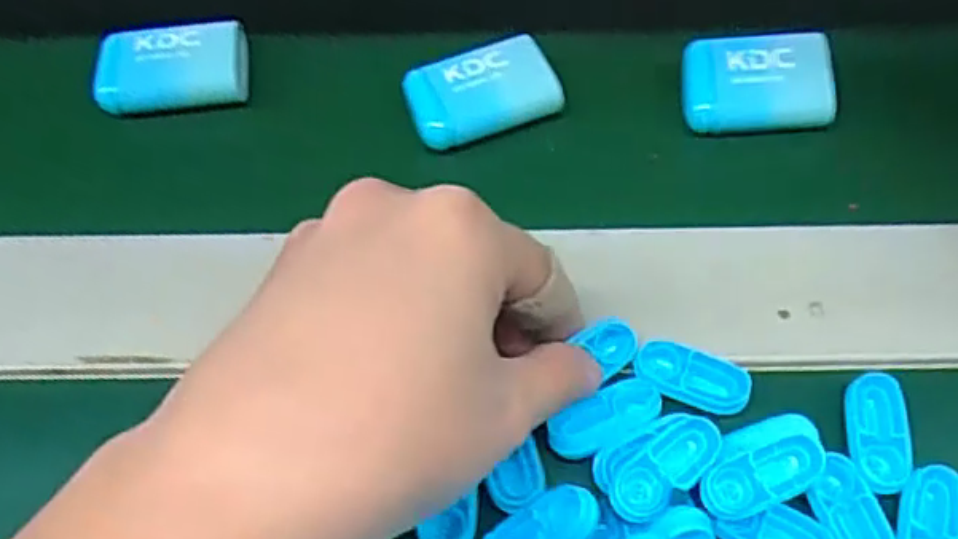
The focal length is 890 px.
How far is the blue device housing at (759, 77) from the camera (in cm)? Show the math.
Edges: (682, 89), (835, 80)
Actual size: about 5.6 cm
Apparent size = sqrt((835 - 682)^2 + (89 - 80)^2) = 153 px
Distance from the camera = focal length * actual size / apparent size = 890 * 5.6 / 153 = 32.6 cm
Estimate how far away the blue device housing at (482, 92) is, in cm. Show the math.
Edges: (411, 118), (554, 70)
Actual size: about 5.3 cm
Apparent size = sqrt((554 - 411)^2 + (118 - 70)^2) = 151 px
Distance from the camera = focal length * actual size / apparent size = 890 * 5.3 / 151 = 31.2 cm
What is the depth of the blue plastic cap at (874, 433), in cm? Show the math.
Edges: (871, 372), (887, 494)
Actual size: about 3.5 cm
Apparent size = sqrt((887 - 871)^2 + (494 - 372)^2) = 123 px
Distance from the camera = focal length * actual size / apparent size = 890 * 3.5 / 123 = 25.3 cm
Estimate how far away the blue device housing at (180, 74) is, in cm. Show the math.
Edges: (93, 76), (249, 60)
Actual size: about 5.7 cm
Apparent size = sqrt((249 - 93)^2 + (76 - 60)^2) = 157 px
Distance from the camera = focal length * actual size / apparent size = 890 * 5.7 / 157 = 32.3 cm
